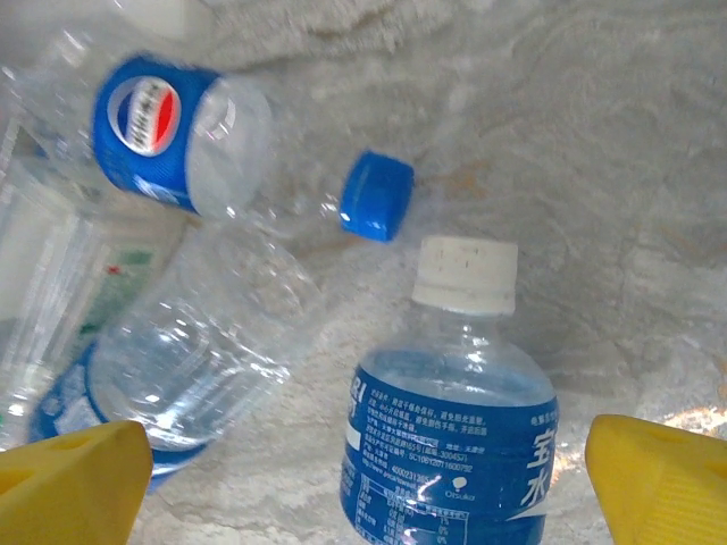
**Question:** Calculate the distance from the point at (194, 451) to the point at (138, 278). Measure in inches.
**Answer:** roughly 3.2 in

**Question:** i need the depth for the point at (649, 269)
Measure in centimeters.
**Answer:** roughly 14.8 cm

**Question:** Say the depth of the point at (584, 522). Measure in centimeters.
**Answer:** roughly 15.6 cm

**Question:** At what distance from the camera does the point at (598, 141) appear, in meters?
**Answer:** roughly 0.152 m

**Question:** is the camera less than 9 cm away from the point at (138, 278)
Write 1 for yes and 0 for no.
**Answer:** 0

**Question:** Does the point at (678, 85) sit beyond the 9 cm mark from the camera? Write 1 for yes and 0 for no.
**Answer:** 1

